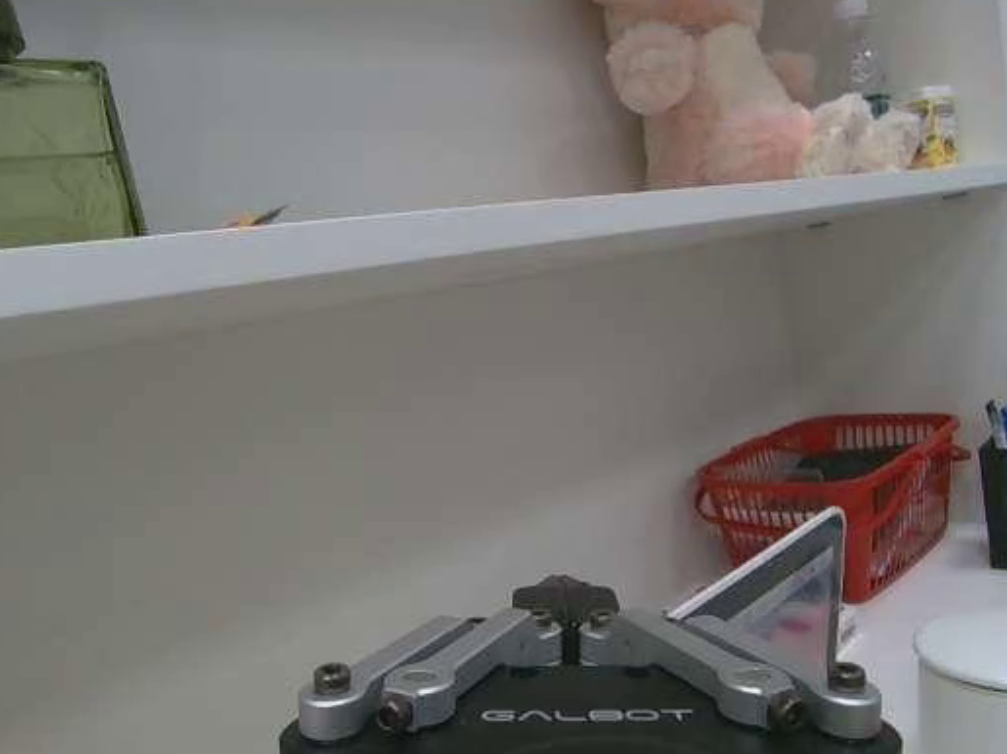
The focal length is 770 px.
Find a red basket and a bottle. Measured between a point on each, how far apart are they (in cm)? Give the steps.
Red basket: at (896, 508), depth ≈ 66.0 cm
Bottle: at (8, 147), depth ≈ 29.7 cm
Gap in the image plane ≈ 55.2 cm
Depth gap = 66.0 − 29.7 = 36.3 cm
Straight-line distance = √(gap in the image plane² + depth gap²) = √(55.2² + 36.3²) = 66.1 cm
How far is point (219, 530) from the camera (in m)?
0.473
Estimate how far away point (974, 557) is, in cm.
70.5
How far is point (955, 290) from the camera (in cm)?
74.4
